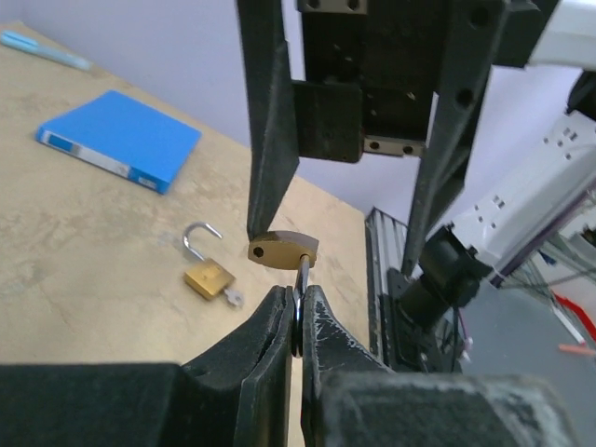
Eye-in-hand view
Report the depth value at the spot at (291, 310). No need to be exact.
11 centimeters
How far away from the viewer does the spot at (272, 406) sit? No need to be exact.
7 centimeters
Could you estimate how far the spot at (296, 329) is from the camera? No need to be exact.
11 centimeters
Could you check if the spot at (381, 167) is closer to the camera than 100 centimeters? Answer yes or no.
Yes
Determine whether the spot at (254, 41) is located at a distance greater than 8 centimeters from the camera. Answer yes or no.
Yes
